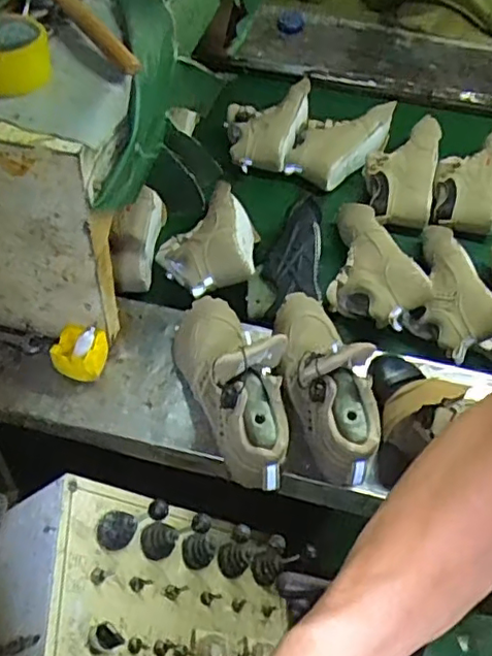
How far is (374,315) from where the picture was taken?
0.976 m

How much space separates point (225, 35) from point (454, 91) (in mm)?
529

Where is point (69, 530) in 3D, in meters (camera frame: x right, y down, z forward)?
(-0.181, 0.208, 0.643)

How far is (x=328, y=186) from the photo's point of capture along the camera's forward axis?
1244 mm

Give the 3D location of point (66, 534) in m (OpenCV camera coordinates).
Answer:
(-0.184, 0.211, 0.639)

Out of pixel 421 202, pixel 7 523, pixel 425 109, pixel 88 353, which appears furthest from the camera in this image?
pixel 425 109

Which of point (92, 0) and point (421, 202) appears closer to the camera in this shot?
point (92, 0)

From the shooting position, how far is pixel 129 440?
32.85 inches

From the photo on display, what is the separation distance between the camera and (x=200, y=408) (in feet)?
2.816

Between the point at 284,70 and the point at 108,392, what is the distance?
3.152 ft

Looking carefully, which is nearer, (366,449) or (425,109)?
(366,449)

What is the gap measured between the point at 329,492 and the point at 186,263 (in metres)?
0.415

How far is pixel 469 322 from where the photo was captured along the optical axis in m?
0.980

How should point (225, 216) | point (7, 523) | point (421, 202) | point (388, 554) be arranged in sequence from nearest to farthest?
point (388, 554) → point (7, 523) → point (225, 216) → point (421, 202)

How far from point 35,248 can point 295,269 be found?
41.2 centimetres

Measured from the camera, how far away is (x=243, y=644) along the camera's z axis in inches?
28.63

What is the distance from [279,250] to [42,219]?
1.343 feet

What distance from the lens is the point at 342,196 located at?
1.235 m

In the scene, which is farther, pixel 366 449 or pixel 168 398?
pixel 168 398

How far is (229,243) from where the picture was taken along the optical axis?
95.9 cm

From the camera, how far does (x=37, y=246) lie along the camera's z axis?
761 mm

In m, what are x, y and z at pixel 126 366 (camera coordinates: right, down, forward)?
(-0.171, 0.055, 0.891)

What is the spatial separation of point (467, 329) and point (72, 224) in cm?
61.9
